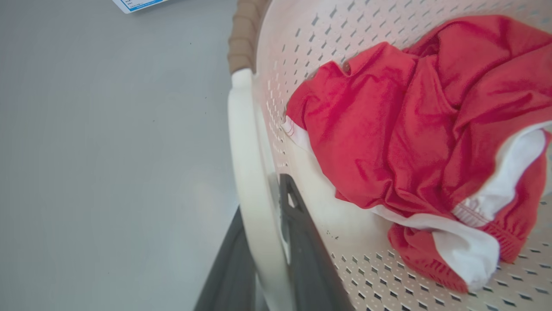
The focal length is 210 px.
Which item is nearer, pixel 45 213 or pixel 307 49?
pixel 307 49

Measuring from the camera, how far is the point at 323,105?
0.658 ft

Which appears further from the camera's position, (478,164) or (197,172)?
(197,172)

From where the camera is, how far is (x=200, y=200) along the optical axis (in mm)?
221

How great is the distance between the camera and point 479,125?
5.78 inches

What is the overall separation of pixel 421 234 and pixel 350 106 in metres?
0.12

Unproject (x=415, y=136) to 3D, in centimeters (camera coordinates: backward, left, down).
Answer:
(-17.5, -12.0, -1.1)

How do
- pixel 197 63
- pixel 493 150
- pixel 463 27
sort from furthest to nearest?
1. pixel 197 63
2. pixel 463 27
3. pixel 493 150

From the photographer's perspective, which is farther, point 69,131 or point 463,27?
point 69,131

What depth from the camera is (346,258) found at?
18.8cm

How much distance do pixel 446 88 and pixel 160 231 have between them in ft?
0.97

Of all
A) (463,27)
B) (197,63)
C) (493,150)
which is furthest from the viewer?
(197,63)

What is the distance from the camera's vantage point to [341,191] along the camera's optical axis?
0.20m

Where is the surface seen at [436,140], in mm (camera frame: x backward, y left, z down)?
(-169, -133, -8)

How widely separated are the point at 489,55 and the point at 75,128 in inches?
15.05

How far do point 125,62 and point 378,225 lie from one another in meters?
0.30

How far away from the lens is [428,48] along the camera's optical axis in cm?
17.9

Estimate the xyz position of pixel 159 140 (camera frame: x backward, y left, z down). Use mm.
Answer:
(-218, 117, -10)

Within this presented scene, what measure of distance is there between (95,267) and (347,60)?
1.094 ft

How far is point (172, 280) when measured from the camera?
223mm

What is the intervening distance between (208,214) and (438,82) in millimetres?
242

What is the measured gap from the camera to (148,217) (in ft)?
0.73

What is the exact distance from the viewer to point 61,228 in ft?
0.73
